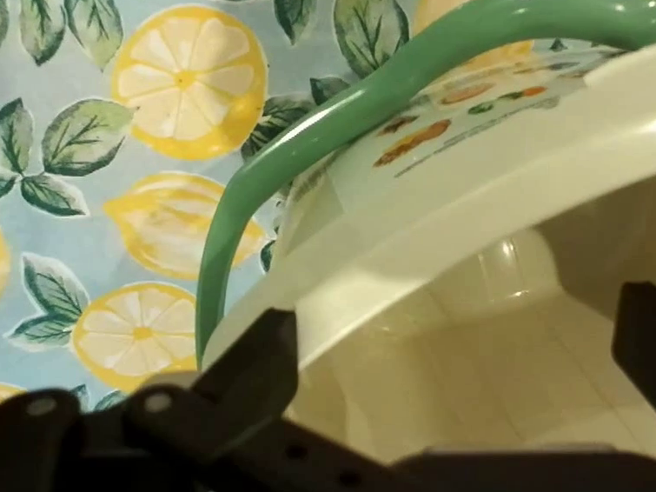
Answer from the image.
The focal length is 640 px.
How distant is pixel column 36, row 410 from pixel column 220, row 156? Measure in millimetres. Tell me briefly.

Roughly 246 millimeters.

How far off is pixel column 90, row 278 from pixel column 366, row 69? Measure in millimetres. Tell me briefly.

Best guess: 190 millimeters.

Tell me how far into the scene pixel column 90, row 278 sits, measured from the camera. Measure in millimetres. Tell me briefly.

Pixel column 90, row 278 sits about 358 millimeters away.

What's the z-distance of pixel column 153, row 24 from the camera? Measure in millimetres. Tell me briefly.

Roughly 306 millimeters from the viewpoint.

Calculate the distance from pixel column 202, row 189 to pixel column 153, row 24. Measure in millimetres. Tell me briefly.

~87 millimeters

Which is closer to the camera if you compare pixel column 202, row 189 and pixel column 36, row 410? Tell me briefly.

It looks like pixel column 36, row 410 is nearer.

